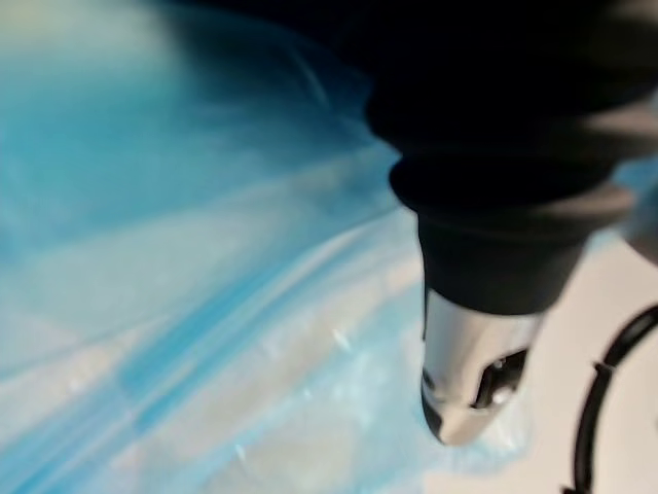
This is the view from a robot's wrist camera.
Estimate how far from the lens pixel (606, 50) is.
About 56 mm from the camera.
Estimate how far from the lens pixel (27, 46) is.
About 137 mm from the camera.
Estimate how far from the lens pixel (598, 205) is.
About 65 mm from the camera.
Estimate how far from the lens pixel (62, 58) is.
About 142 mm from the camera.
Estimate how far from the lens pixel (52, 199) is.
About 147 mm from the camera.
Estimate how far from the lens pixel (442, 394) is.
About 94 mm from the camera.
